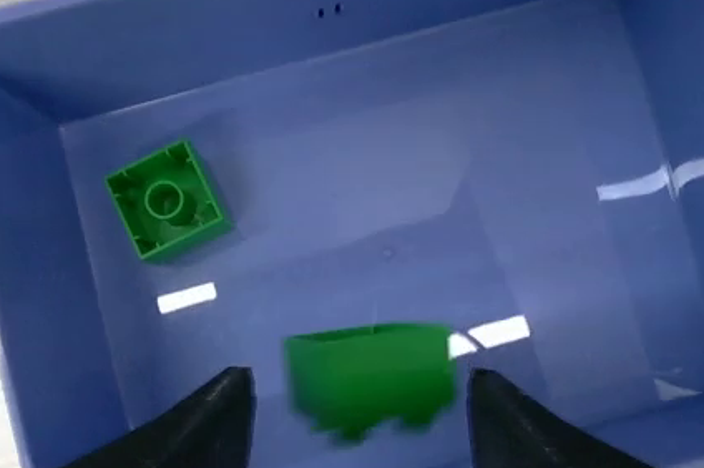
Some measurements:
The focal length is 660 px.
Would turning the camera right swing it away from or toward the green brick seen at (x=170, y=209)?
away from
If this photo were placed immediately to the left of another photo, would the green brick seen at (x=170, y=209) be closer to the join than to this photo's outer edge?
no
